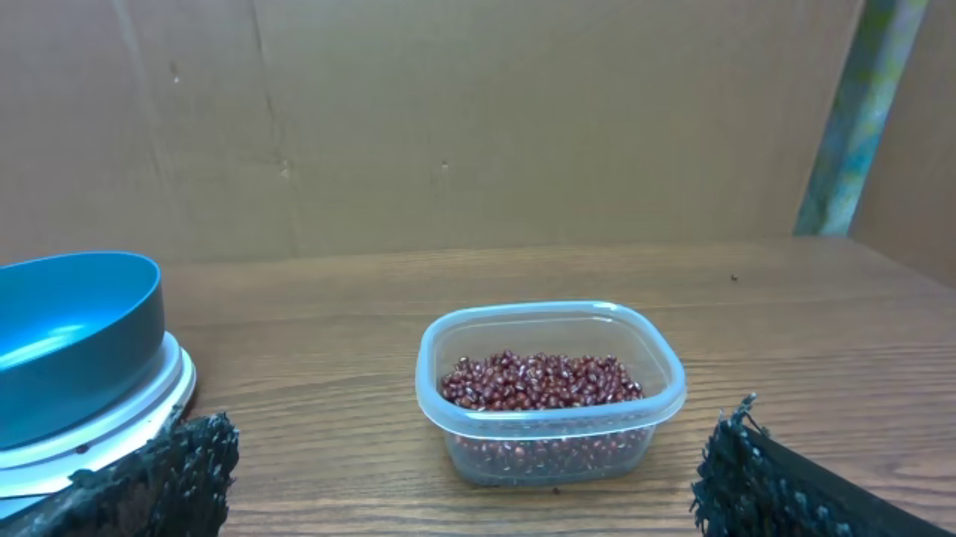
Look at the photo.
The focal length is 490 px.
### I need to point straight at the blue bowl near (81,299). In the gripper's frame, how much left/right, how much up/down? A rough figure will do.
Left by 0.32 metres; down by 0.11 metres.

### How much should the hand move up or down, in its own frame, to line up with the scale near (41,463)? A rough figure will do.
Down by 0.16 metres.

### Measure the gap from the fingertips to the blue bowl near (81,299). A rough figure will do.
0.43 metres.

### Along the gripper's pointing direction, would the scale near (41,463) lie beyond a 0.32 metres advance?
No.

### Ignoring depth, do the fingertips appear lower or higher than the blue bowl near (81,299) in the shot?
Lower.

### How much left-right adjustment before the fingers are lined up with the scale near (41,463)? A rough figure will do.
Left by 0.26 metres.

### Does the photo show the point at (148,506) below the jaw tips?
Yes.

